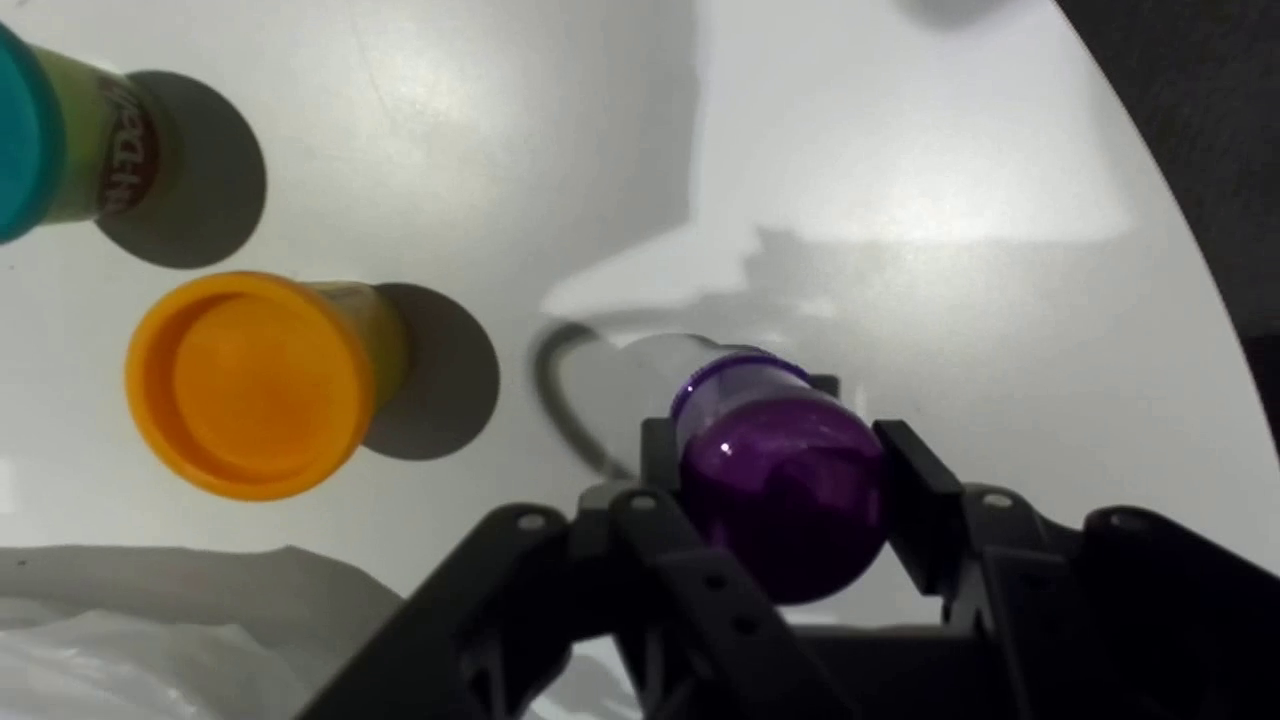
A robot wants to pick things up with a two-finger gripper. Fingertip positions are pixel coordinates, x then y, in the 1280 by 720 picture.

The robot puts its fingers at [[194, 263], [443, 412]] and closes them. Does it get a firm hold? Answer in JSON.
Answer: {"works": true}

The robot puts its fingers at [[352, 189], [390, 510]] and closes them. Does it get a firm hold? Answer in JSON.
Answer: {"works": true}

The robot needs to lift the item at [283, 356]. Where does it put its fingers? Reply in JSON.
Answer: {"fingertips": [[229, 227], [381, 481]]}

